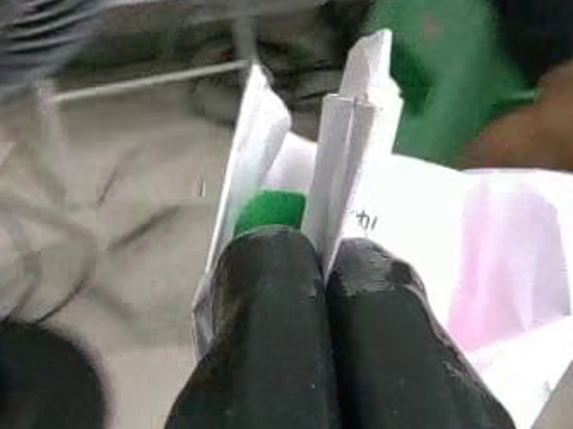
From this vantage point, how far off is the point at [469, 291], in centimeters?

The point at [469, 291] sits about 13 cm away.

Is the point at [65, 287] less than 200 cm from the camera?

yes

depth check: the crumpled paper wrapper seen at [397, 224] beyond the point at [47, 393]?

no

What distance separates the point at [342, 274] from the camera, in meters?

Roughly 0.09 m from the viewpoint.

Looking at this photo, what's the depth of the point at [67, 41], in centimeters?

That's 47 cm.

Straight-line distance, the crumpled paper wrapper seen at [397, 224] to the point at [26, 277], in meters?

~1.02 m

